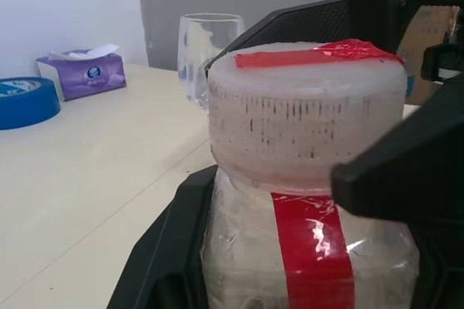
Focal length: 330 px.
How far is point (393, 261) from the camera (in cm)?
6.0
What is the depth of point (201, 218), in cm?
6.9
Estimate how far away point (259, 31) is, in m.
0.08
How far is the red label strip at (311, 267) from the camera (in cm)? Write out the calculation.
True size ≈ 1.2 cm
Edges: (285, 272), (350, 262)
Size in pixels = sqrt((350 - 285)^2 + (272 - 262)^2) = 66 px
Depth = focal length * true size / size in pixels = 330 * 1.2 / 66 = 6.0 cm
